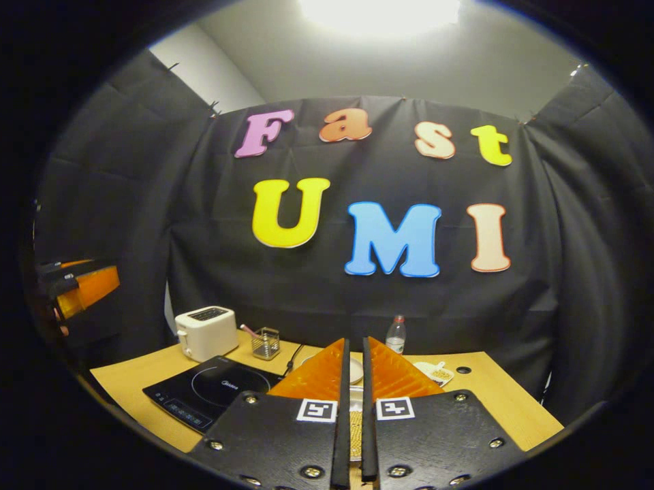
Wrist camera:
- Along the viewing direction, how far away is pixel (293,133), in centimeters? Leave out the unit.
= 93.8
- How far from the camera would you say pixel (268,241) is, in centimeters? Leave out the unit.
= 86.6
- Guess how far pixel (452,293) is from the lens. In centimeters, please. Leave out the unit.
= 66.9
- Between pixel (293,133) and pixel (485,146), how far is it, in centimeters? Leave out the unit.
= 92.1
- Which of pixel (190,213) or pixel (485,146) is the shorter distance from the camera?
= pixel (485,146)
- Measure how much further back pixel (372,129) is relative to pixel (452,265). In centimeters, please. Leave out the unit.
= 17.6
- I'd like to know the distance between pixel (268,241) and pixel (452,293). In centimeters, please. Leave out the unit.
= 74.4
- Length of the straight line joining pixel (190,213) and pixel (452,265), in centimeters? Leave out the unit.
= 120.6
